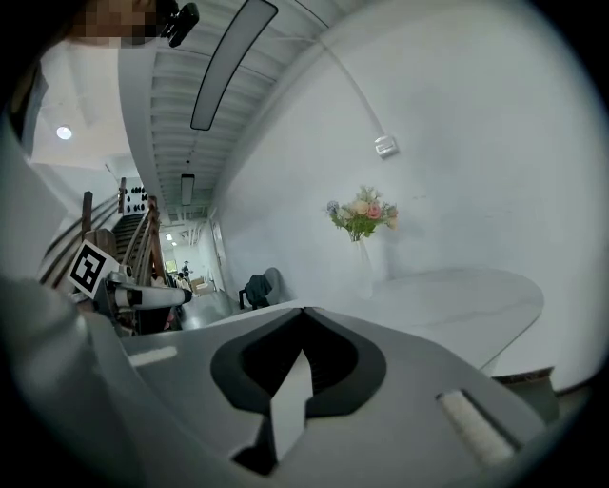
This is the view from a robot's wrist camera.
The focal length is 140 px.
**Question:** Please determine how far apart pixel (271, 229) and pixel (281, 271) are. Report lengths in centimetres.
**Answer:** 39 centimetres

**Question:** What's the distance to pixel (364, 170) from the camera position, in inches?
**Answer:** 25 inches

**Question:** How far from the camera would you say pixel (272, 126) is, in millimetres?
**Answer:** 1079 millimetres

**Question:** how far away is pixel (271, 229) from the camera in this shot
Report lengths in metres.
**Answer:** 1.29 metres

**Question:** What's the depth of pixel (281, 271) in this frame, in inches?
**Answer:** 51 inches

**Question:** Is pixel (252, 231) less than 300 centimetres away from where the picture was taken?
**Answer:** yes

